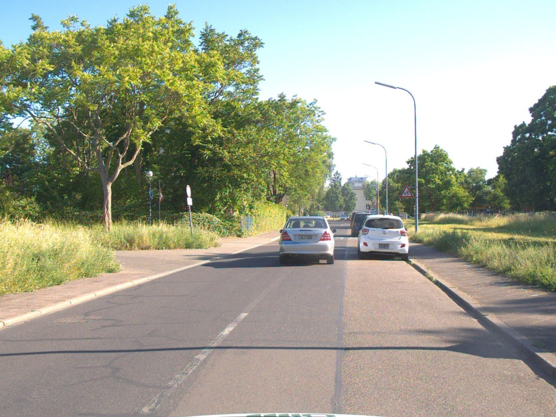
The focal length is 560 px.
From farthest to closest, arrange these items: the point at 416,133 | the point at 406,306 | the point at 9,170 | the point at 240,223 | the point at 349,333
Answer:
the point at 9,170 → the point at 240,223 → the point at 416,133 → the point at 406,306 → the point at 349,333

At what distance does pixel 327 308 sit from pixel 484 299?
2904 millimetres

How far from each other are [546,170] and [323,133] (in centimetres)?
2731

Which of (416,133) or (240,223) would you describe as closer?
(416,133)

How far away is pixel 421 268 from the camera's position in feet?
52.8

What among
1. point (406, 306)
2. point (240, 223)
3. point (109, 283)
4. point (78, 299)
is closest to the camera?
point (406, 306)

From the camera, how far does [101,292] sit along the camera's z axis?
11.7 meters

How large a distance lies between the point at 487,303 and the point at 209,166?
26918 millimetres

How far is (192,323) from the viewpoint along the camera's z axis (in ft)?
26.6

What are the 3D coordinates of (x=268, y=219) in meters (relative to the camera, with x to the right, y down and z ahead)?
(-0.88, 0.95, 49.21)

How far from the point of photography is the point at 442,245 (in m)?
22.6

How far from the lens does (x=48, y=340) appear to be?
288 inches

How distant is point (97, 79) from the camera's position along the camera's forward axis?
2416 centimetres

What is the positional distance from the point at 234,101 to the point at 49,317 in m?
30.0

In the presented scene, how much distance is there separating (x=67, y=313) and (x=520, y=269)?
9151mm

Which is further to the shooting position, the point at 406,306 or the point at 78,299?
the point at 78,299

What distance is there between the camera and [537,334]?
705cm

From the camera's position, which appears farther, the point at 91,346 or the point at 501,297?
the point at 501,297

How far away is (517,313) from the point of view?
27.9 ft

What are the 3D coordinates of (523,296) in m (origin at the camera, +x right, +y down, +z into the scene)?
(4.34, 1.49, 10.07)

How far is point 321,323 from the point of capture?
807 cm

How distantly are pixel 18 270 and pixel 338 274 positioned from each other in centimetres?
766

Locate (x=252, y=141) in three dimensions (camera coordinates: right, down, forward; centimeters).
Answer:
(-156, -393, 3468)
